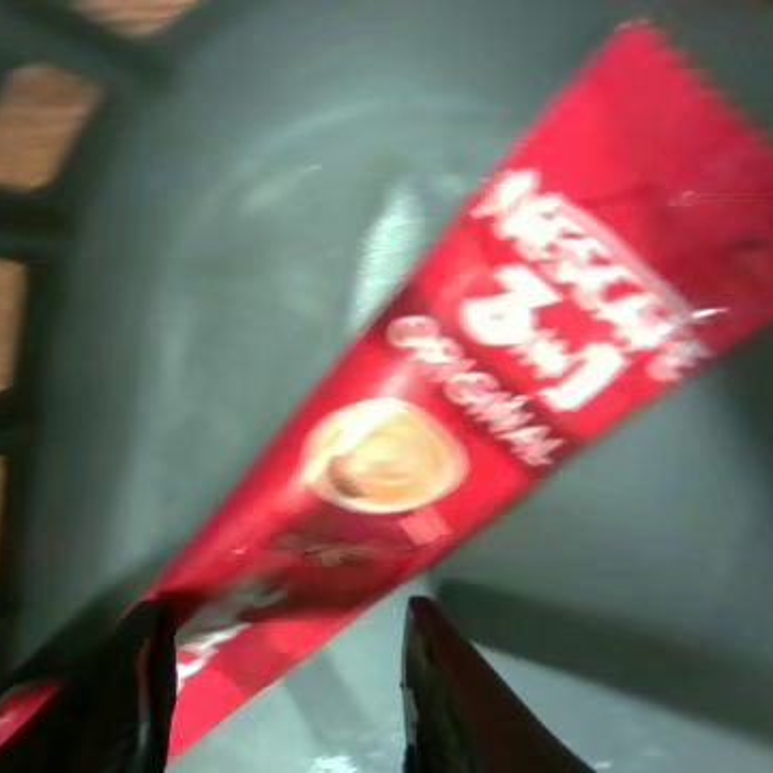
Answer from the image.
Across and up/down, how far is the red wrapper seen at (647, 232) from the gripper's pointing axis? Right 4.6 centimetres and up 5.1 centimetres
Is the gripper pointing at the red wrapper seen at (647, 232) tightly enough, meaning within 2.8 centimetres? No
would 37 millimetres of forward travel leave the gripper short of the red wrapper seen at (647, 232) No
